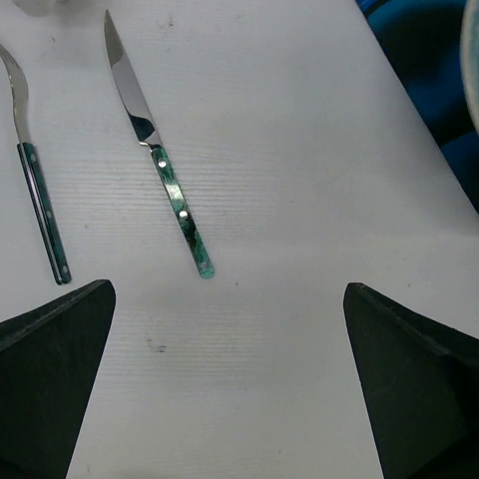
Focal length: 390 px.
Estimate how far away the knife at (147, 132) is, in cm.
32.1
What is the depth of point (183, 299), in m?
0.332
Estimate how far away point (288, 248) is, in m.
0.345
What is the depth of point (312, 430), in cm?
35.2
